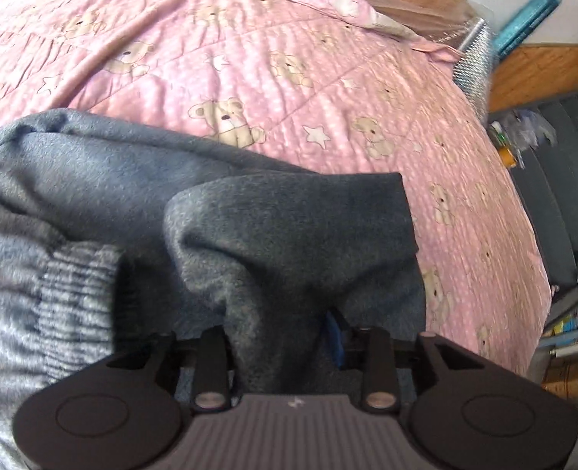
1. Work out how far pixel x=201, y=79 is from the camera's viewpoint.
21.8 cm
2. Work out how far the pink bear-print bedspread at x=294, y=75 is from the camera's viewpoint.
27.5 cm
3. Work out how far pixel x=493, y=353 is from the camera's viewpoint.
26.5 cm
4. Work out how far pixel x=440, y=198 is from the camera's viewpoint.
30.7 cm
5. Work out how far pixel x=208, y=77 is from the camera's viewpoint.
22.3 cm
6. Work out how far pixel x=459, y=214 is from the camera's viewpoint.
31.8 cm
